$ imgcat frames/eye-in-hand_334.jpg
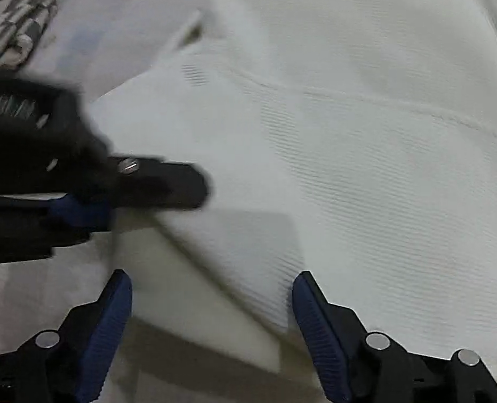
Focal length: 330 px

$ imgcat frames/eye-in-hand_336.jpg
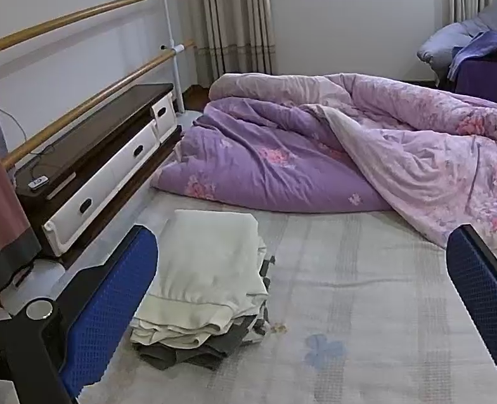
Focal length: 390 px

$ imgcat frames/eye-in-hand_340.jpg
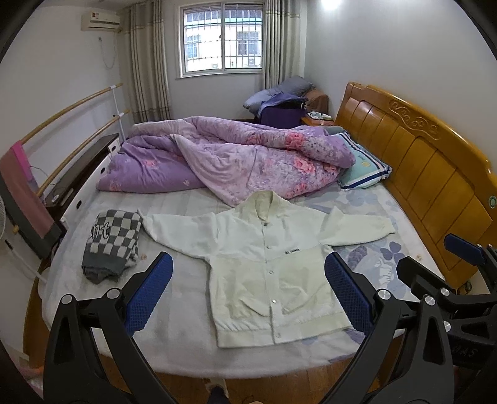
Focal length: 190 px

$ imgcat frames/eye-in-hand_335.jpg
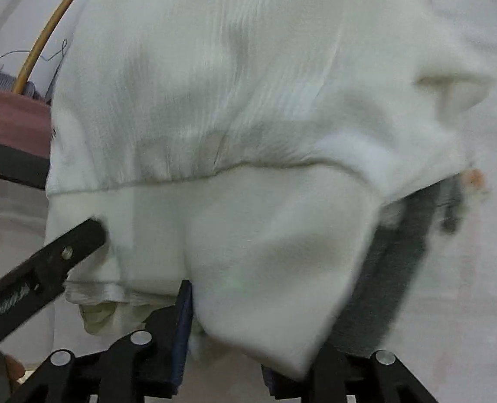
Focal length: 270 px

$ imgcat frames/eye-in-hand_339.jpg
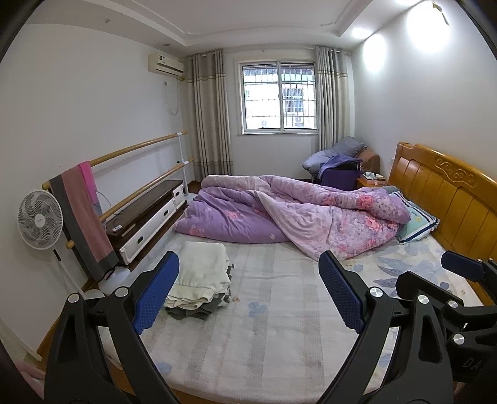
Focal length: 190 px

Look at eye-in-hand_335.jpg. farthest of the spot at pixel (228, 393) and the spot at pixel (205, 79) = the spot at pixel (228, 393)
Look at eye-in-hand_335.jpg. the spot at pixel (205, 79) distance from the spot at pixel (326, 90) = 1.8 inches
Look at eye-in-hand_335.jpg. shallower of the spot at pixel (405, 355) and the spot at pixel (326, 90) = the spot at pixel (326, 90)
